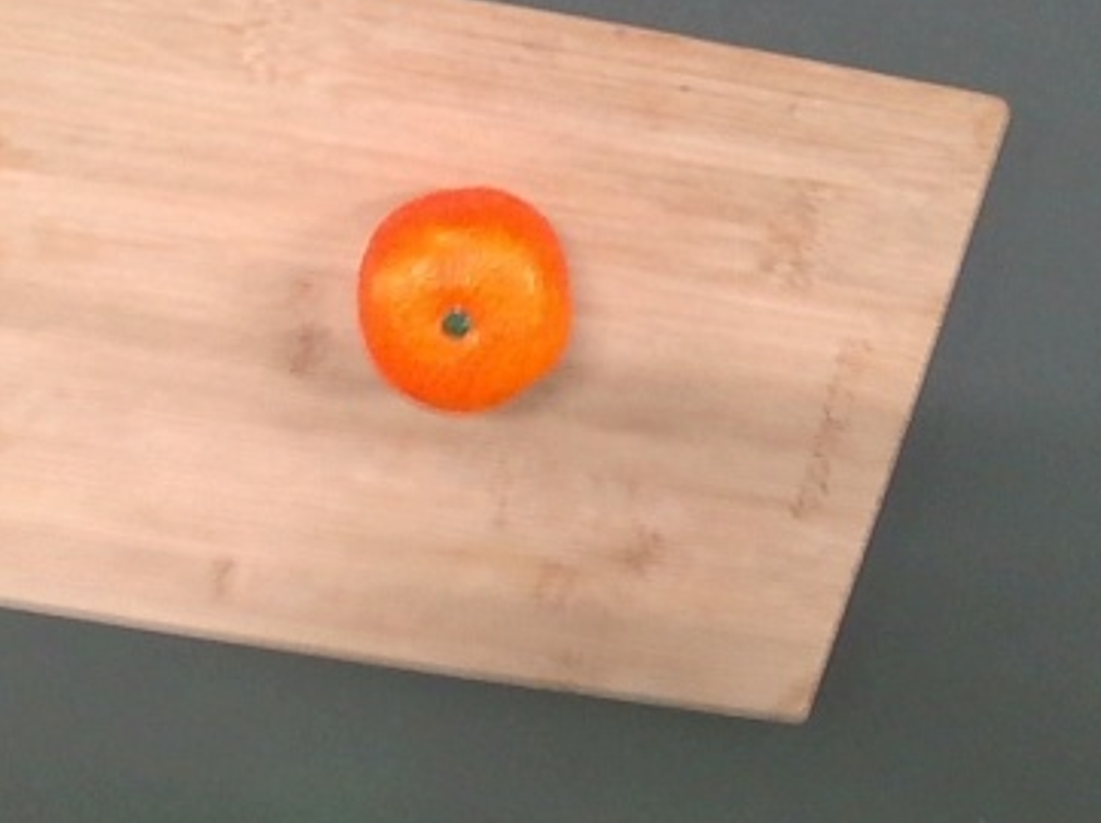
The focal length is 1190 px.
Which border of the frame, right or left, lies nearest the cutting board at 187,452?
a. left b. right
a. left
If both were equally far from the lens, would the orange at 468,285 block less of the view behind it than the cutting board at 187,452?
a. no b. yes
b. yes
